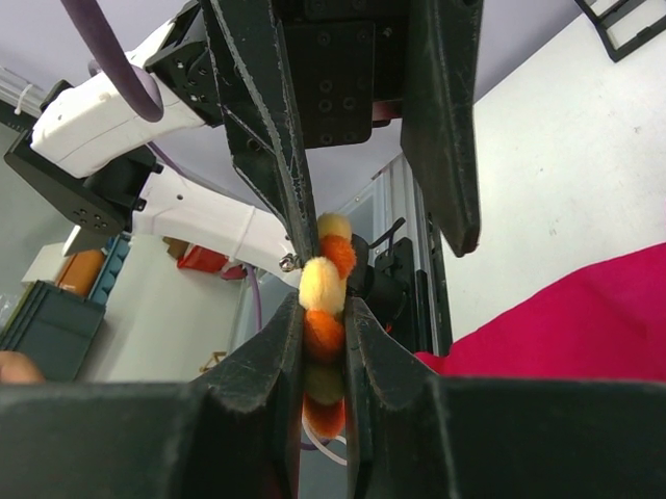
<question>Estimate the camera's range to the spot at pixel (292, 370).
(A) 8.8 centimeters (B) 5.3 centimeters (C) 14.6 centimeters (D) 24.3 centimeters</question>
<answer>A</answer>
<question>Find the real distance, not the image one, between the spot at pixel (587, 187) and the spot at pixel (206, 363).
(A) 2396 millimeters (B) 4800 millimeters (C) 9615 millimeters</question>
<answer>A</answer>
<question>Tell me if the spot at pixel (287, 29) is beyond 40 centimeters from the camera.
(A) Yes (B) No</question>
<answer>B</answer>
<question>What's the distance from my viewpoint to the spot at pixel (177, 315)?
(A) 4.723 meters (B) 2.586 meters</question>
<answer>B</answer>
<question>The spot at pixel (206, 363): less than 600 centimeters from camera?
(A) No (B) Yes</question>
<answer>B</answer>
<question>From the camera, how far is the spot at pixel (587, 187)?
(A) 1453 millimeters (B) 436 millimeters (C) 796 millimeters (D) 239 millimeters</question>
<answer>B</answer>
